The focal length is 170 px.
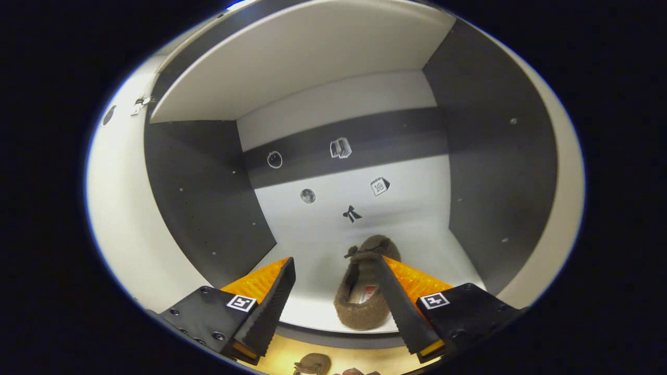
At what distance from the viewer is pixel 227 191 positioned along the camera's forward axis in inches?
13.26

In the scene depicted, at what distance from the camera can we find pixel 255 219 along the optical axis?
41.6 cm

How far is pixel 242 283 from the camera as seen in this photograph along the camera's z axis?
0.289 feet

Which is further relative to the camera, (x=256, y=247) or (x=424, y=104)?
(x=256, y=247)

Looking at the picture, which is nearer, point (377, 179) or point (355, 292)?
point (355, 292)

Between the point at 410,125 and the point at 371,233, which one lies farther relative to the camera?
the point at 371,233

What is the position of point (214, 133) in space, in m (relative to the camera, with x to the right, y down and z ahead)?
(-0.290, -0.160, 0.303)

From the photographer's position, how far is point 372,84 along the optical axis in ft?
0.966

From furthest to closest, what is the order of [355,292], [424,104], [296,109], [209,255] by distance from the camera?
[296,109]
[424,104]
[209,255]
[355,292]

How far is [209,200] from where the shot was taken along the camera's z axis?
28.0cm

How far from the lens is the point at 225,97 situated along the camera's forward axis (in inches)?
8.71

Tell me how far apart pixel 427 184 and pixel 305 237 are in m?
0.351

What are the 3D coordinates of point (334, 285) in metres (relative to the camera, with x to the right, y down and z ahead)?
(0.000, 0.196, 0.261)

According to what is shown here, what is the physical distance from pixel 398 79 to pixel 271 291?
1.477 feet

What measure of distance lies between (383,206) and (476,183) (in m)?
0.216

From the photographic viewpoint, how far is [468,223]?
0.231 metres

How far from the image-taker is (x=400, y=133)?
12.50 inches

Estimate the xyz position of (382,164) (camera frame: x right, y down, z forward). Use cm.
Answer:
(10.3, -6.6, 34.5)

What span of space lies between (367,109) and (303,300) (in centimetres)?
44.6

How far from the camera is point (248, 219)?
39.0cm

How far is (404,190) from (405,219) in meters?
0.078

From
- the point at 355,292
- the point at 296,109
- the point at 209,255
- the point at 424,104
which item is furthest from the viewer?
the point at 296,109

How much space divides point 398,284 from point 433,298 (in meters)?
0.031
